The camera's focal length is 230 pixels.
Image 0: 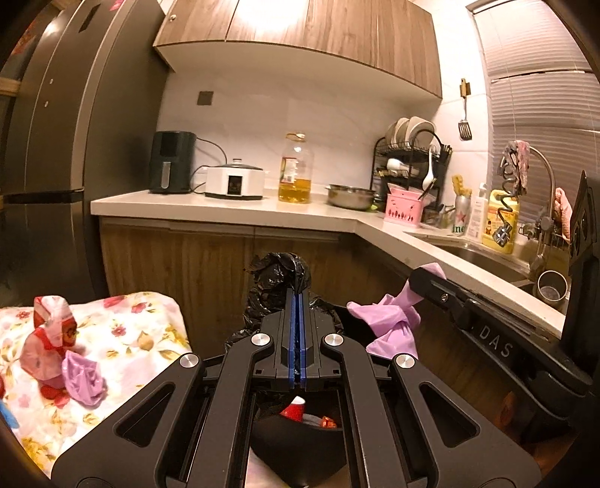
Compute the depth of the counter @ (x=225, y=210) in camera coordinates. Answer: It's roughly 26.9 inches from the lens.
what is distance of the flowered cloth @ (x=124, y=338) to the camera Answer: I'd say 10.8 inches.
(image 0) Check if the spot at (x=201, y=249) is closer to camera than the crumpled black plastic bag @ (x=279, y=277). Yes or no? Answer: no
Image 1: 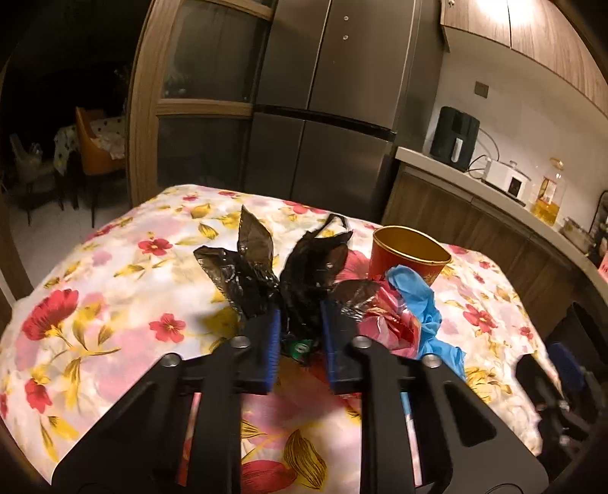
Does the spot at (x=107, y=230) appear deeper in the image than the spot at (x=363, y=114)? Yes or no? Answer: no
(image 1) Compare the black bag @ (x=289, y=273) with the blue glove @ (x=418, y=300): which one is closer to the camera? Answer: That would be the black bag.
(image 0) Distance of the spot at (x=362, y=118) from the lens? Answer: It's roughly 48.1 inches from the lens.
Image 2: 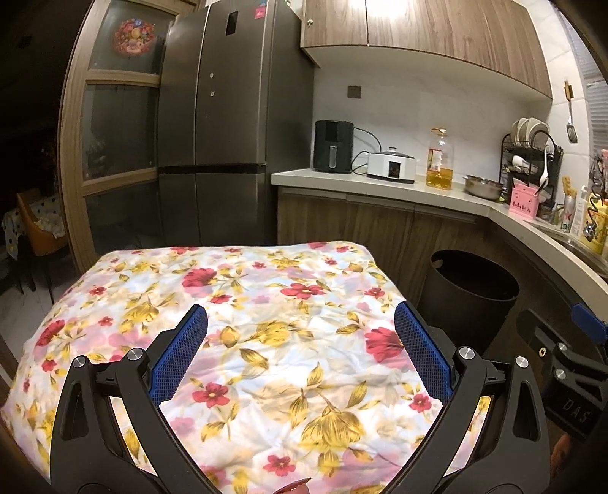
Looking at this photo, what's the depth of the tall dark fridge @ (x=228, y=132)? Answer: Estimated at 34.8 inches.
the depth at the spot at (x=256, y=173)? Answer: Maybe 35.9 inches.
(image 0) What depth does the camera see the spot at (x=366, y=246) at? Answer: About 28.5 inches from the camera.
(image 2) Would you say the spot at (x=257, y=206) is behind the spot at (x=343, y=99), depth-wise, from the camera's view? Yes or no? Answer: no
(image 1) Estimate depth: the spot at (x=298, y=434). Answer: It's 4.2 inches away.
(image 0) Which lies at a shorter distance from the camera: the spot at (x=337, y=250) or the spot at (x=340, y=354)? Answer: That would be the spot at (x=340, y=354).
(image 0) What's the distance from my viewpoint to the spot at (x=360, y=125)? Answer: Somewhere near 48.5 inches.
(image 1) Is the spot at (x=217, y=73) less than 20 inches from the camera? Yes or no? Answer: no
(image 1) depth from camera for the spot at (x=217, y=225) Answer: The spot at (x=217, y=225) sits about 12.1 inches away.
